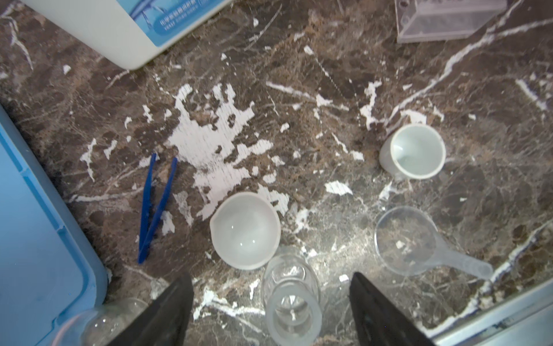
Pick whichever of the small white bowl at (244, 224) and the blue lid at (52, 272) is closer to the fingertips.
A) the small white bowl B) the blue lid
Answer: A
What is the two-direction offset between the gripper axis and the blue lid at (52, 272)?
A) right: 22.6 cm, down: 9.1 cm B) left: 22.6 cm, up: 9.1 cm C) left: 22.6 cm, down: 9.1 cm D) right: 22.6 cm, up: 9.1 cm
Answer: C
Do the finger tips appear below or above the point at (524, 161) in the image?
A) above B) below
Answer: B
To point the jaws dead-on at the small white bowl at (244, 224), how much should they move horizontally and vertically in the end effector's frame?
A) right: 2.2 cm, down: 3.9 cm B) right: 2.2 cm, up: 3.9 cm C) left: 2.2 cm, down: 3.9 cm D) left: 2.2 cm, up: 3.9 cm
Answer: C
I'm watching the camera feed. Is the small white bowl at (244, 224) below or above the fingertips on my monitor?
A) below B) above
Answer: B
